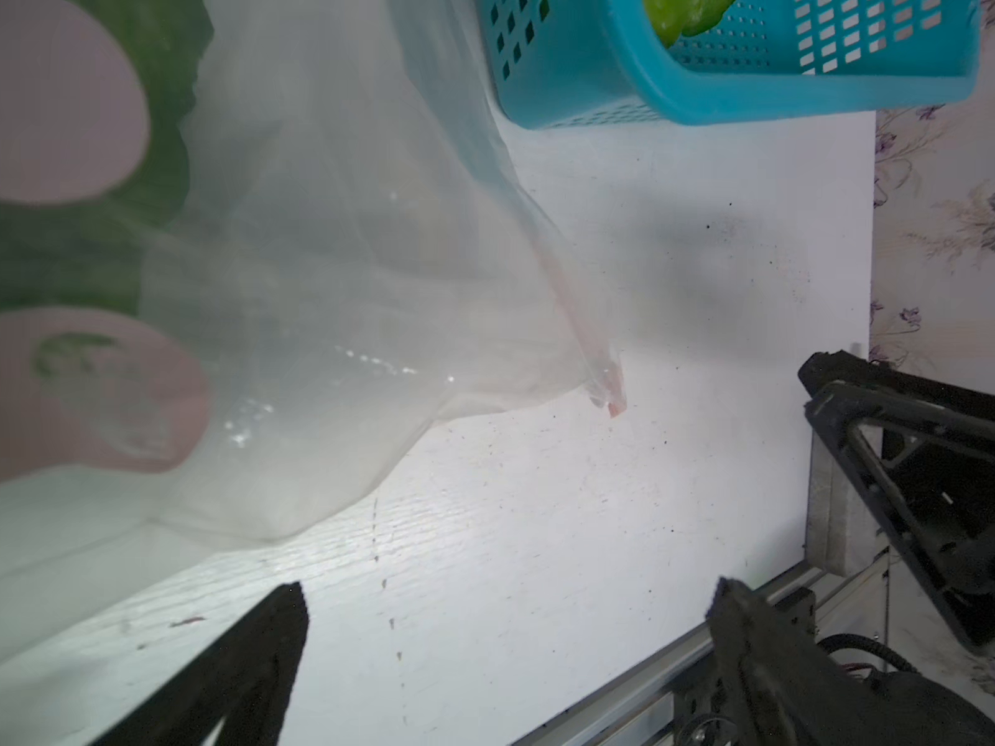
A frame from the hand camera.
How much left-right adjustment before the fingers are lined up with the blue basket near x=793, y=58? Roughly is fine.
23cm to the right

In the camera's picture, would you move the gripper up or down to point at the blue basket?
up

find the forward offset of the blue basket from the fingertips along the approach axis
Roughly is fine.
34cm

